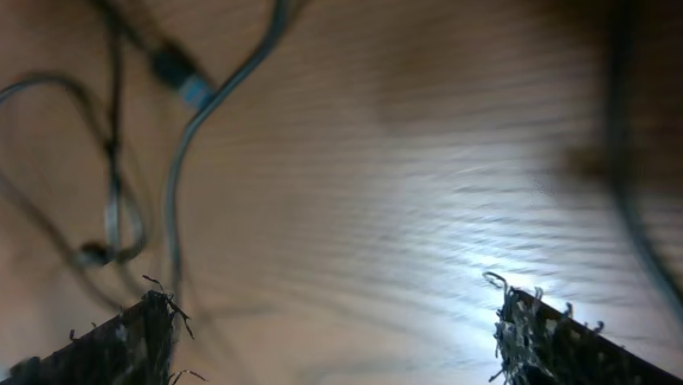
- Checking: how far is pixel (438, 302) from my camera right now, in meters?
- Depth: 0.151 meters.
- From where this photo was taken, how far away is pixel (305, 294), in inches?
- 7.4 inches.
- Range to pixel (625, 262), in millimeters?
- About 115 millimeters.
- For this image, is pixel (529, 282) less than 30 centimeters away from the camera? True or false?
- true
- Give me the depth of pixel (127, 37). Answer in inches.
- I'd say 7.4 inches.
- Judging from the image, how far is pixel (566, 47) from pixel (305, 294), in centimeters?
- The distance is about 14.4 centimeters.
